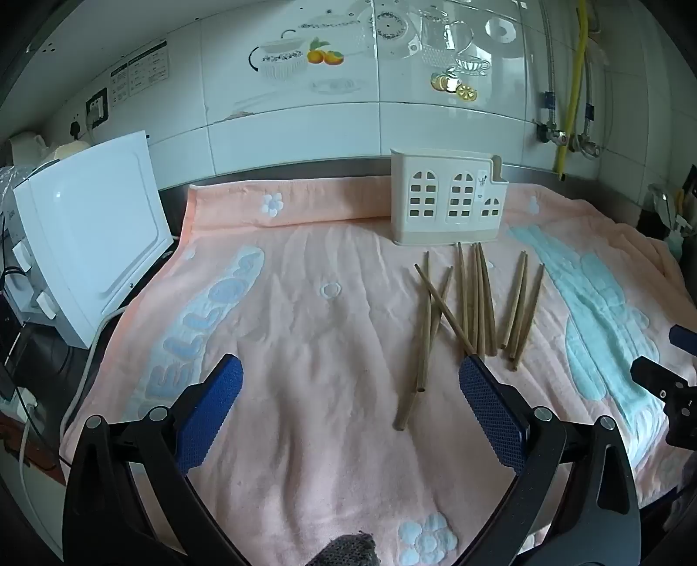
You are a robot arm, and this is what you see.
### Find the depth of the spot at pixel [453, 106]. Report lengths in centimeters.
41.1cm

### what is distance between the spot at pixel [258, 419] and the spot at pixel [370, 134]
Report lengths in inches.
18.7in

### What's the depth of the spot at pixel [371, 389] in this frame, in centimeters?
20.9cm

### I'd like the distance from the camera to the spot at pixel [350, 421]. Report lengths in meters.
0.186m

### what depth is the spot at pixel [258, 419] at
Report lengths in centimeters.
18.6cm

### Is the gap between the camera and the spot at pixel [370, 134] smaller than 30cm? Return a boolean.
false

